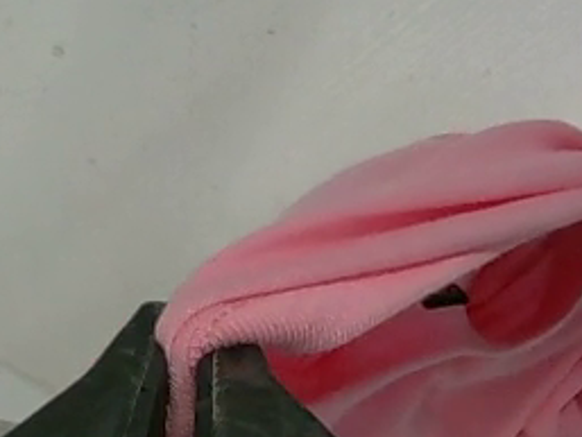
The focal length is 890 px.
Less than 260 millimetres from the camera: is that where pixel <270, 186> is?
no

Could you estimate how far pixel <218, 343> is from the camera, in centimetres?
11.9 centimetres

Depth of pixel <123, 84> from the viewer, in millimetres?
542 millimetres

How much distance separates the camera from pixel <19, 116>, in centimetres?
55.3 centimetres

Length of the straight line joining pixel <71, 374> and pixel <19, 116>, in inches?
6.7 inches

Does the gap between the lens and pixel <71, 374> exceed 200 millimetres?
yes

